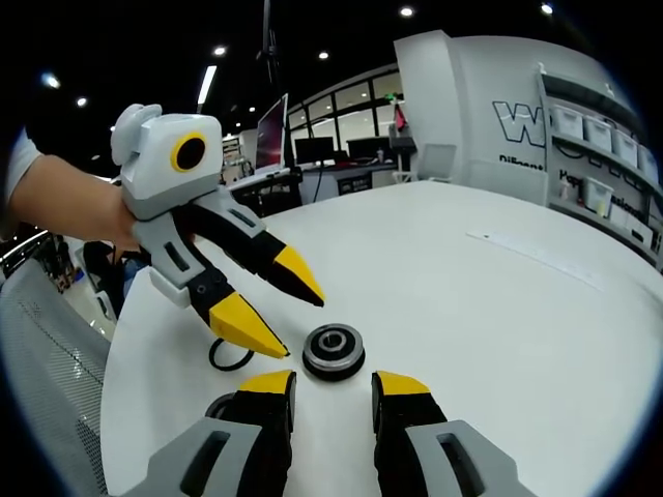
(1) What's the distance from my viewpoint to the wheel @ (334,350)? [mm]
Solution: Measured from the camera, the wheel @ (334,350) is 137 millimeters away.
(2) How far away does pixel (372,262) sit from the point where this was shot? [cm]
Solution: Looking through the camera, pixel (372,262) is about 28.3 centimeters away.
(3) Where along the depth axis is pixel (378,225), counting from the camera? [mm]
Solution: From where the picture was taken, pixel (378,225) is about 413 millimeters away.
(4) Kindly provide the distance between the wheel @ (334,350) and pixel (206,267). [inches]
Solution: The vector from the wheel @ (334,350) to pixel (206,267) has a length of 3.8 inches.
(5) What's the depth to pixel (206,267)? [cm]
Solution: Pixel (206,267) lies at roughly 11.4 centimeters from the camera.
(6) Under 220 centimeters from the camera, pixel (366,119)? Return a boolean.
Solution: False
